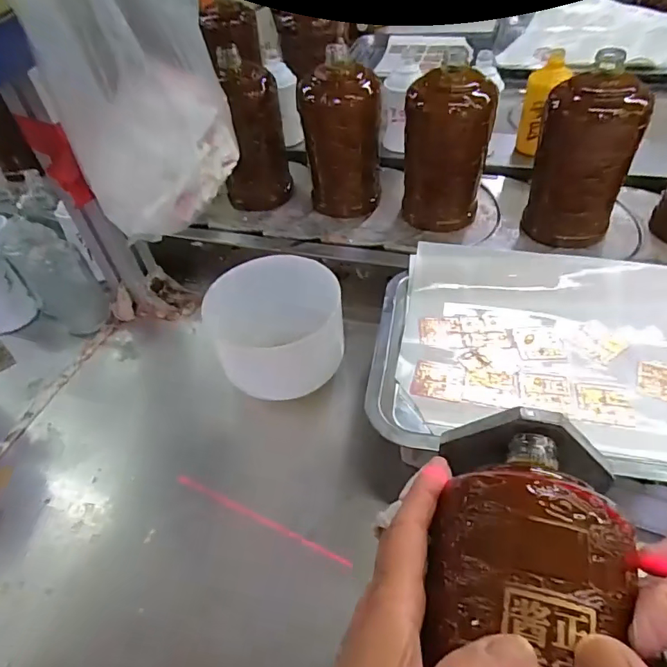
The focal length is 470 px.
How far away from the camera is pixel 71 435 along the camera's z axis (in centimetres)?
43.7

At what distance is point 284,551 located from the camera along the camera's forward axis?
0.344 metres

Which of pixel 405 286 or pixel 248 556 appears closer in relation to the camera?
pixel 248 556

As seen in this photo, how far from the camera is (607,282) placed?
1.434 feet

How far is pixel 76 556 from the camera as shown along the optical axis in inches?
14.04

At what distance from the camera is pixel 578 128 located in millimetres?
448

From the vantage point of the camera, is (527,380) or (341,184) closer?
(527,380)

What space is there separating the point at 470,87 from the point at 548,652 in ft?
1.574

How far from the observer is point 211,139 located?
0.387 metres

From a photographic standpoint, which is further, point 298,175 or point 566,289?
point 298,175

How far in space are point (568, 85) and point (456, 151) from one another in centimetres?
11.5

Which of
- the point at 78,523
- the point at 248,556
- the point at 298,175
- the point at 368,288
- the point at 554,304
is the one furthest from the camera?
the point at 298,175

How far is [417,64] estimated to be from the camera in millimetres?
603

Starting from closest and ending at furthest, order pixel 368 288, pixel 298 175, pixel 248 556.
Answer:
pixel 248 556, pixel 368 288, pixel 298 175

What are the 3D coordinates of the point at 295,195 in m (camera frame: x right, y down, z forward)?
(-0.051, -0.186, 0.638)

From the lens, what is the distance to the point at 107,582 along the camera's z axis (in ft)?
1.121

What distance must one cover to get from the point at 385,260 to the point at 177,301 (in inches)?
9.50

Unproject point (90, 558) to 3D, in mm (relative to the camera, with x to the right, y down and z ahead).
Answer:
(-182, 169, 355)

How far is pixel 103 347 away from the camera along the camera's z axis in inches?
20.03

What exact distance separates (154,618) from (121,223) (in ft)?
0.890

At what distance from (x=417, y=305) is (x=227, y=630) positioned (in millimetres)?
296

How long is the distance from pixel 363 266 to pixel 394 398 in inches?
8.06

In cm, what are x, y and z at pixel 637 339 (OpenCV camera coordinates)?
(25.6, 0.5, 39.9)
